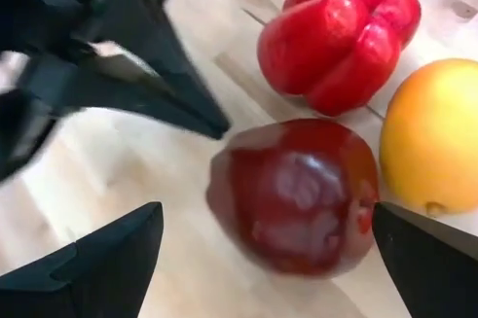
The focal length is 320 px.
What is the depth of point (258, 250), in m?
0.13
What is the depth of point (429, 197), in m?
0.14
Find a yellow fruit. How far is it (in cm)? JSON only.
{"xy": [452, 132], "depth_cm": 13.1}
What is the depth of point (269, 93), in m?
0.22
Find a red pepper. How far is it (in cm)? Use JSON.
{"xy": [335, 40], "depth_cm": 13.6}
